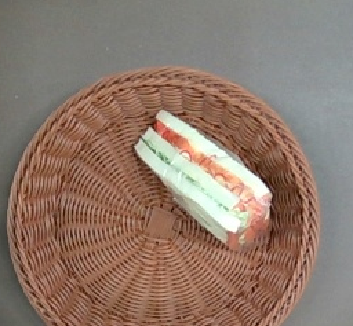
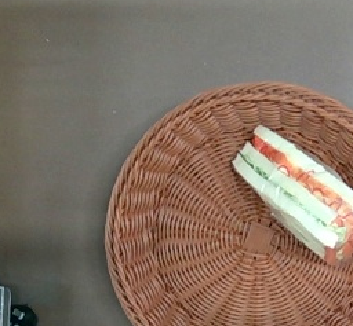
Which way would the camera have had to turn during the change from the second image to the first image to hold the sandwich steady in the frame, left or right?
left
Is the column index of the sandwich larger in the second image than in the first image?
yes
